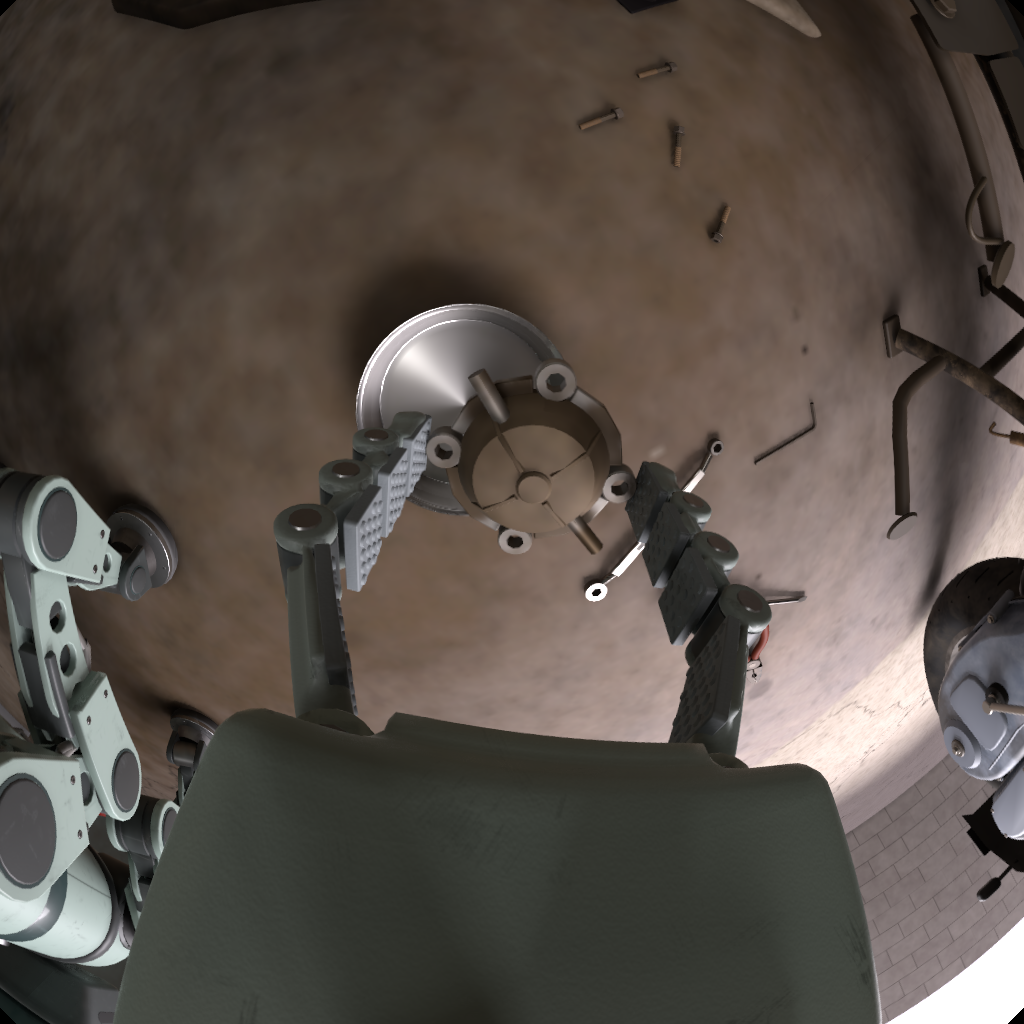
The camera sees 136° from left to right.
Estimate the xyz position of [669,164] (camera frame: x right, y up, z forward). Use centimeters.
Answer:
(12.1, 26.7, 23.9)

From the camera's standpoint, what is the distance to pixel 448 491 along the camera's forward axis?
1.071 ft

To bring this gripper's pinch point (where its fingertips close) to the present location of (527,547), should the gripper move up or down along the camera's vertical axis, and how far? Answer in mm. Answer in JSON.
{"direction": "down", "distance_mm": 25}

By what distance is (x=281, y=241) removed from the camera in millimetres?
239

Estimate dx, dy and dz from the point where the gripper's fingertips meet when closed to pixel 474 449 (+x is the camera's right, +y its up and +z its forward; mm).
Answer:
(-20, 10, -4)

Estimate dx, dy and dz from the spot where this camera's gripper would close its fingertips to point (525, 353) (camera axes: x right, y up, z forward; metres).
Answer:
(0.002, 0.102, 0.143)

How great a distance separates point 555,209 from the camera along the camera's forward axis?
0.254 meters

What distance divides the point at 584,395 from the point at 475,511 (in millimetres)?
62

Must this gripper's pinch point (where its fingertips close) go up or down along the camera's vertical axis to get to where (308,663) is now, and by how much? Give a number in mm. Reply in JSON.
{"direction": "down", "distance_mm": 37}

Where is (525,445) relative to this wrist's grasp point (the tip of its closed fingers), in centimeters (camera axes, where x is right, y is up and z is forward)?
(-0.3, 1.0, -1.2)

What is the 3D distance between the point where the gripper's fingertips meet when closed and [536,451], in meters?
0.014

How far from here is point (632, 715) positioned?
1.761 ft

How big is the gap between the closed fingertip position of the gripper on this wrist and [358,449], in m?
0.060

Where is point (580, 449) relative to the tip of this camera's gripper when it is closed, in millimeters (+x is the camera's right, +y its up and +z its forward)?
(15, 9, -10)

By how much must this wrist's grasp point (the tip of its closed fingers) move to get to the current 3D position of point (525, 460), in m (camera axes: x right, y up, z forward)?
(-0.003, 0.006, -0.010)

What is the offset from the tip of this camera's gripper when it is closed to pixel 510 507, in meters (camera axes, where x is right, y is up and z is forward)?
(-0.008, -0.009, 0.000)

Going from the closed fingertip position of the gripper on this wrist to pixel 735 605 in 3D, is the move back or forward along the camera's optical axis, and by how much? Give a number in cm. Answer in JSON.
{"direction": "back", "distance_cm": 5.7}

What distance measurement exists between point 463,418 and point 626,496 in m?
0.067

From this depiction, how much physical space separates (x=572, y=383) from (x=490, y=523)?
65mm

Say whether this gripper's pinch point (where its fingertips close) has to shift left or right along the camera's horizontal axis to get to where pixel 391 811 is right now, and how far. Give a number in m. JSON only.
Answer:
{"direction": "left", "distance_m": 0.019}
